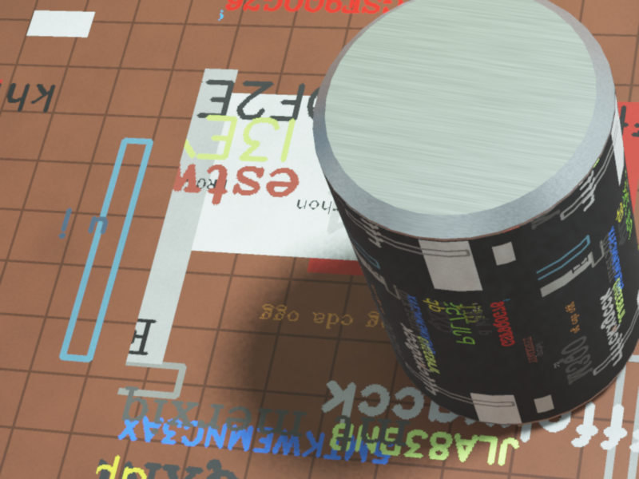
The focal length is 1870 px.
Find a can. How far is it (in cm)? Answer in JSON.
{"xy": [486, 202], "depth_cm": 43.3}
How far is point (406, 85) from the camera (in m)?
0.46
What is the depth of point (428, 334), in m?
0.48
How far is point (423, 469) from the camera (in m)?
0.52
